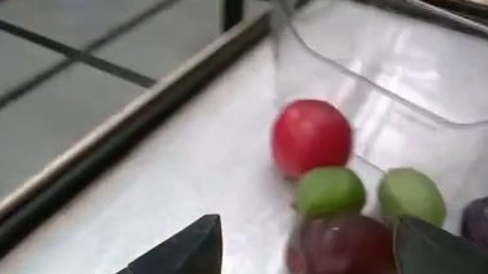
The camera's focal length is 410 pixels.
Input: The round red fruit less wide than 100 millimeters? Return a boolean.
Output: true
